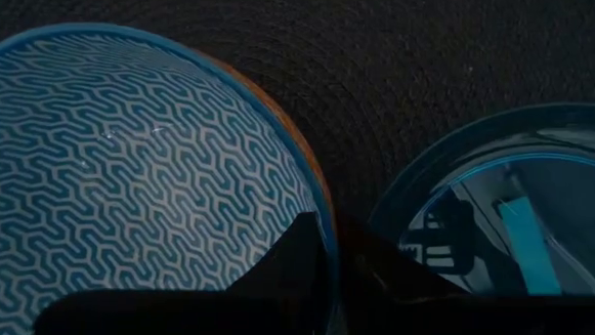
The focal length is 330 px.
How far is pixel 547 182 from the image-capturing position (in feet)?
0.390

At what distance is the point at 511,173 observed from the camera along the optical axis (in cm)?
12.0

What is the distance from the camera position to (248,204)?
0.410 ft

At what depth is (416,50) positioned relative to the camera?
0.135 metres

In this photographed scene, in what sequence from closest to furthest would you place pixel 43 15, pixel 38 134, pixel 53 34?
1. pixel 53 34
2. pixel 38 134
3. pixel 43 15

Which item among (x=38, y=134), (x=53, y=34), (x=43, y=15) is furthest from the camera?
(x=43, y=15)

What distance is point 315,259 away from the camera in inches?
3.05

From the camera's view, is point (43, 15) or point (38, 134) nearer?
point (38, 134)

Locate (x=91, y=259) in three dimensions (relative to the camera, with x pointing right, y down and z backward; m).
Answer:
(-0.081, 0.036, -0.130)

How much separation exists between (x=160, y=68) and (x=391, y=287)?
93 millimetres

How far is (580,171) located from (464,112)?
0.147ft

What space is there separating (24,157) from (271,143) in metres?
0.087

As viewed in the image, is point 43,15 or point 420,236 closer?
point 420,236

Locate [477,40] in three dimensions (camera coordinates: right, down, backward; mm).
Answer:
(73, -51, -132)

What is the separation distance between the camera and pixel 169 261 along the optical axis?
0.431 ft

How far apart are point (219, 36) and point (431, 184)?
0.107 m

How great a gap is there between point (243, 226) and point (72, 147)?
6.9cm

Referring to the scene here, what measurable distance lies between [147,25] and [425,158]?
0.433ft

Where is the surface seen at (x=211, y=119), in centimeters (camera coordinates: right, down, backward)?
(-3.0, -1.7, -11.7)

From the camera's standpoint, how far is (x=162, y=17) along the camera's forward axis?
0.480ft

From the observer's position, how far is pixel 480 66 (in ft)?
0.434

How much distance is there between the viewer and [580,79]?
5.05 inches

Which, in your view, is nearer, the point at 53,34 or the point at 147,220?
the point at 53,34
